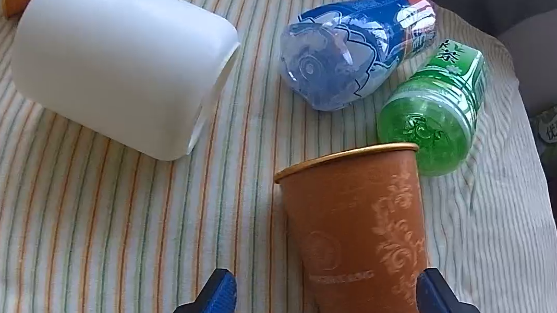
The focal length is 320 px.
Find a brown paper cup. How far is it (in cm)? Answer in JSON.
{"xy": [354, 206], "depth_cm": 12.8}
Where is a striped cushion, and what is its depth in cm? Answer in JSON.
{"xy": [52, 235], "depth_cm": 11.0}
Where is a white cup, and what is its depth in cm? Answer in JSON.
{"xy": [119, 56], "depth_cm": 9.3}
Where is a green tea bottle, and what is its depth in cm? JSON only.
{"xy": [432, 110], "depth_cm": 18.0}
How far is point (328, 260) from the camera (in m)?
0.136
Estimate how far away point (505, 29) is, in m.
0.429
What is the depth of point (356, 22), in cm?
16.0
